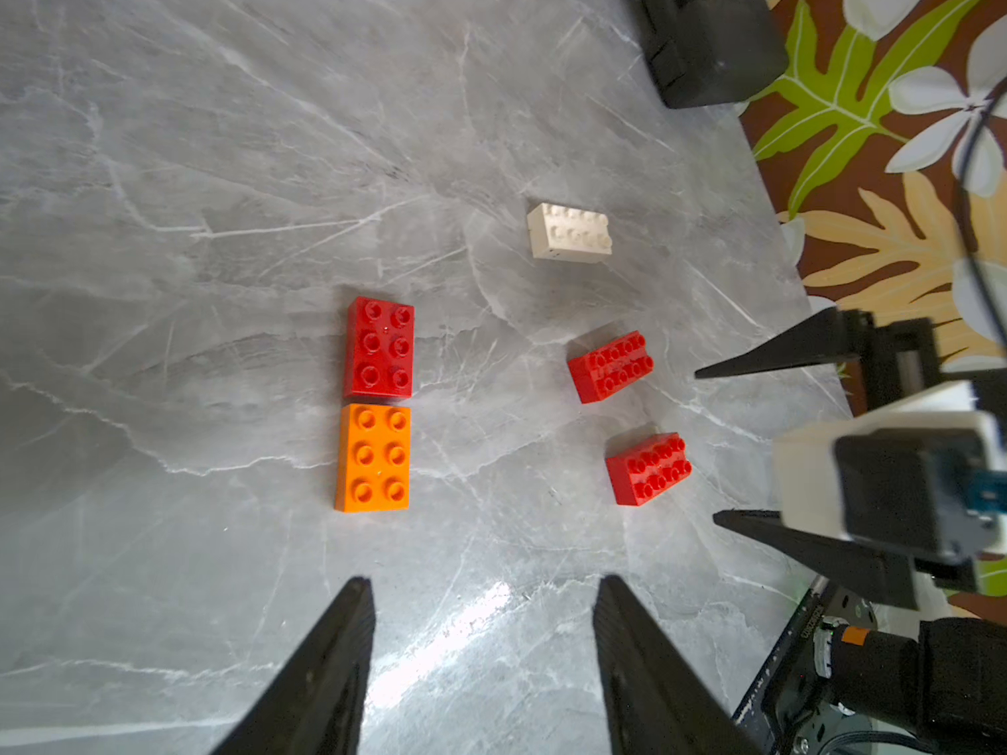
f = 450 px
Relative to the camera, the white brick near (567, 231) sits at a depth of 325 millimetres.
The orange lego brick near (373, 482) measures 33 millimetres across.
